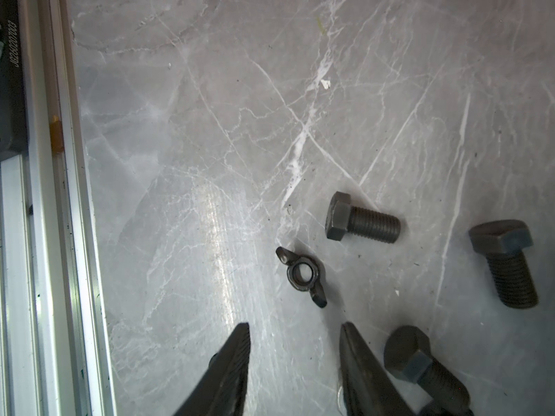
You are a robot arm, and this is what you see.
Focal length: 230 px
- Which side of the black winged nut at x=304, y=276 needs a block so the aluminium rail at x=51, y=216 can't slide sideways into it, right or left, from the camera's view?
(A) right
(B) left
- (B) left
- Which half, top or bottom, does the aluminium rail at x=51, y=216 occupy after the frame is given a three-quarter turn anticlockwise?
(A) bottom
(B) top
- (B) top
